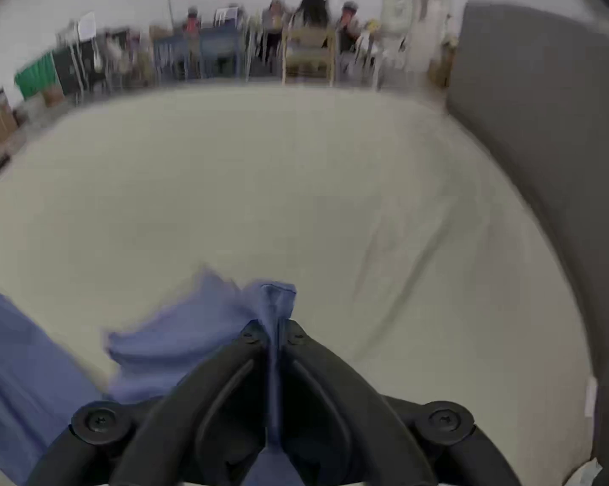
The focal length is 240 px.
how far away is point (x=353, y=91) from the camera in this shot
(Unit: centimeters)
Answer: 84.6 centimetres
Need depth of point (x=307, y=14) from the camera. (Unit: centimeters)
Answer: 157.3 centimetres
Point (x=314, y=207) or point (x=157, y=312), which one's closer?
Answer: Point (x=157, y=312)
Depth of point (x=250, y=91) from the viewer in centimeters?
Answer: 78.9 centimetres
